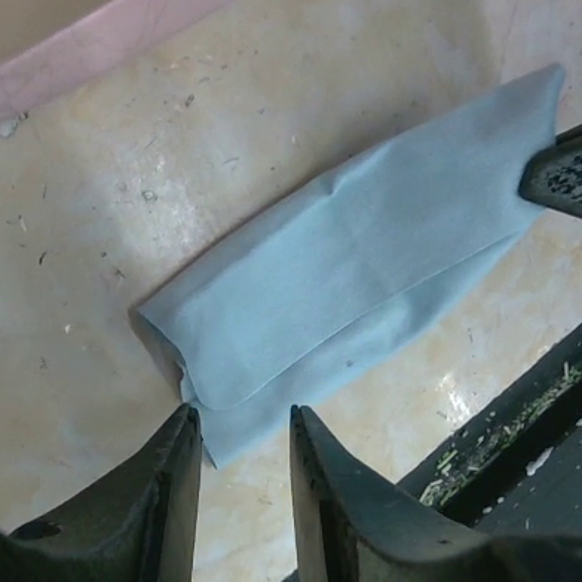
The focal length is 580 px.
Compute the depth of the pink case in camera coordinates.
10.0 centimetres.
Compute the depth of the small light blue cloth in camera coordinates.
17.5 centimetres.
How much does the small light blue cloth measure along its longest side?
12.0 centimetres.
